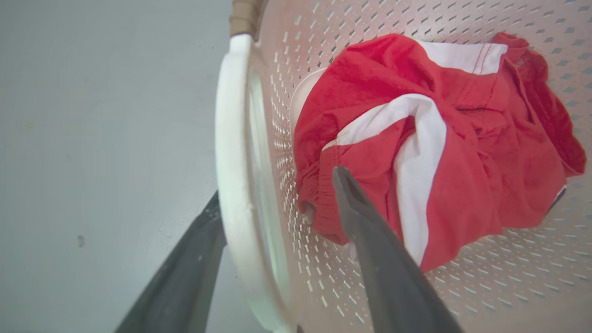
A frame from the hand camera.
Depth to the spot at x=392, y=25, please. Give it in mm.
The camera is separated from the spot at x=392, y=25 by 190 mm.

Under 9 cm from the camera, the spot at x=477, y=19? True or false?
False.

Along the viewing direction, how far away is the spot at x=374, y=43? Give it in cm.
The camera sees the spot at x=374, y=43 at a depth of 19.7 cm.

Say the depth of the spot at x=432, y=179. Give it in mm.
From where the picture was taken, the spot at x=432, y=179 is about 145 mm away.

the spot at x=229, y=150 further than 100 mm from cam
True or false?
False.

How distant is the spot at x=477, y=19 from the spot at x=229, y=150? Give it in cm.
The distance of the spot at x=229, y=150 from the spot at x=477, y=19 is about 24.5 cm.

